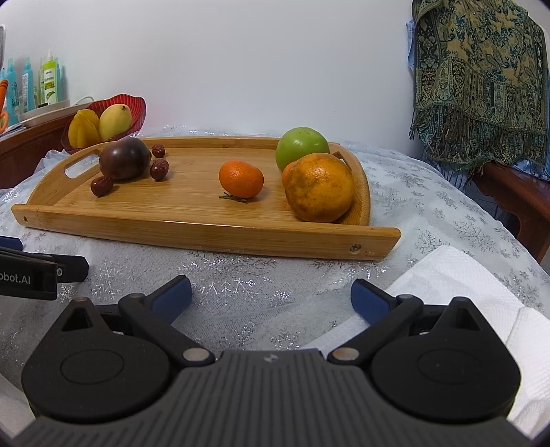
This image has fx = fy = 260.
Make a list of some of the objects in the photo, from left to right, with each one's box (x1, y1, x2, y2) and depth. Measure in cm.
1. wooden tray: [12, 137, 400, 260], 21.5 cm
2. red fruit bowl: [61, 94, 146, 154], 49.7 cm
3. small brown ball: [90, 176, 114, 197], 22.7 cm
4. yellow mango: [98, 104, 132, 142], 41.5 cm
5. dark purple fruit: [99, 137, 151, 181], 24.9 cm
6. small brown ball: [150, 159, 169, 181], 26.0 cm
7. small brown ball: [151, 144, 166, 158], 33.8 cm
8. orange-brown round fruit: [219, 160, 264, 199], 21.5 cm
9. green apple: [275, 127, 330, 172], 25.1 cm
10. orange-brown round fruit: [285, 153, 355, 223], 17.2 cm

